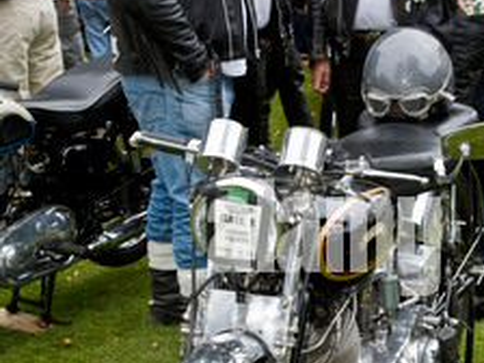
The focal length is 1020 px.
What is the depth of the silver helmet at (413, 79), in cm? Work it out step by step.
Opposite edges: (407, 27), (408, 119)
True span ≈ 29.9 cm
Span in pixels = sqrt((408 - 407)^2 + (119 - 27)^2) = 92 px
Depth = focal length * true span / span in pixels = 1020 * 29.9 / 92 = 331.5 cm
